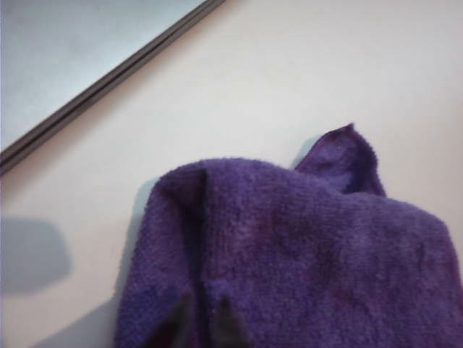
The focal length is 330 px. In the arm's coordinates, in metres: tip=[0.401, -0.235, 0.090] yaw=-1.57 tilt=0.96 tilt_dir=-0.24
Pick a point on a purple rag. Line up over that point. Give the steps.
Purple rag: pixel (320, 261)
Spot straight below the gripper: (172, 309)
Error right in the image ≈ 0.060 m
Error up in the image ≈ 0.022 m
Image right, in the arm's axes = (cos(yaw), sin(yaw)) = (cos(-1.57), sin(-1.57)) = (0.001, -1.000)
Image up, in the arm's axes = (-sin(yaw), cos(yaw)) = (1.000, 0.001)
Move = error right * image right + error up * image up = 0.060 * (0.001, -1.000) + 0.022 * (1.000, 0.001) = (0.022, -0.060) m
Goal = tip + move = (0.401, -0.235) + (0.022, -0.060) = (0.423, -0.295) m
Length of the move = sqrt(0.022^2 + (-0.060)^2) = 0.064 m
Already lined up (within 0.02 m)? 0.064 >= 0.02, so no
